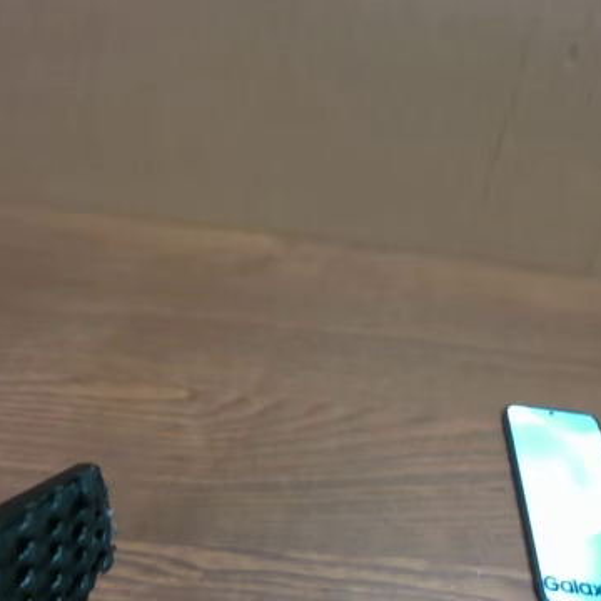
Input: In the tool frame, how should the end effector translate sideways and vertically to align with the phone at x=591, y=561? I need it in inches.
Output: Move 5.2in right and 8.4in down.
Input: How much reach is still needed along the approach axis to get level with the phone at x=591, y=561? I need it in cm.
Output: 15.3cm or so.
